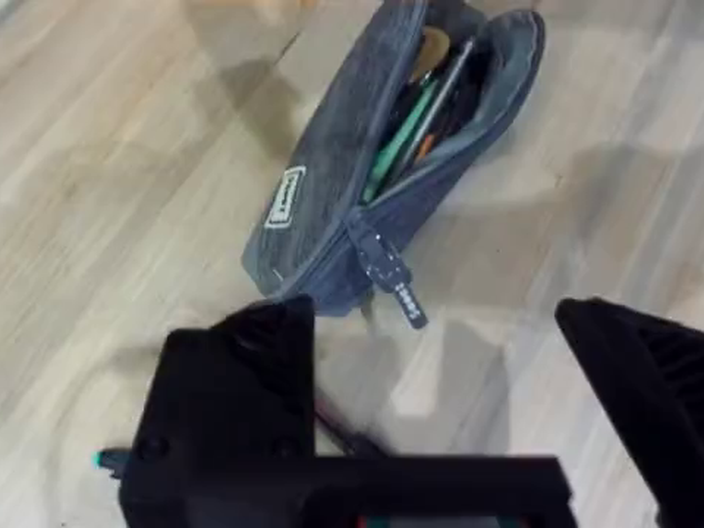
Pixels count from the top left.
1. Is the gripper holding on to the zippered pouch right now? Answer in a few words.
No, it isn't holding it.
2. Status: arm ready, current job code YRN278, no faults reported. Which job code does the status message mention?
The job code is YRN278.
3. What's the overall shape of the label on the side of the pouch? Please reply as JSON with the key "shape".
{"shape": "rectangle"}
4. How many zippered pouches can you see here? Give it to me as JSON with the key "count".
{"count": 1}
5. Tell me the distance from the camera to the thin dark pen at <346, 434>.
About 12.4 in from the camera.
6. I want to know how far the spot at pixel <453, 33> is from the camera.
I'd estimate 14.2 in.
